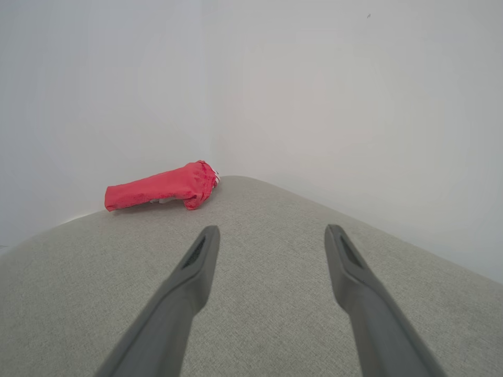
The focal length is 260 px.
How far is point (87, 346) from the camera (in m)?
0.25
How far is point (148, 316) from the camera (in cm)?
6.7
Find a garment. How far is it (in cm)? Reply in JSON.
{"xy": [186, 184], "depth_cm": 46.8}
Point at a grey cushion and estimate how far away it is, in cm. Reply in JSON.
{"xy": [72, 284], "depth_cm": 31.6}
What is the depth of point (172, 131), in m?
0.92
